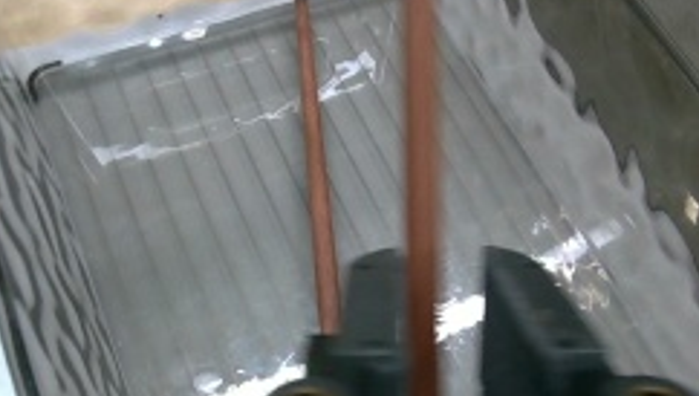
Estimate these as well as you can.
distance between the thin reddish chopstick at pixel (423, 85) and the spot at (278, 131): 0.13 m.
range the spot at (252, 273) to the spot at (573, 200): 0.11 m.
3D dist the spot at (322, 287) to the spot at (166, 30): 0.11 m.
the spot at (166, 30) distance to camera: 0.24 m.
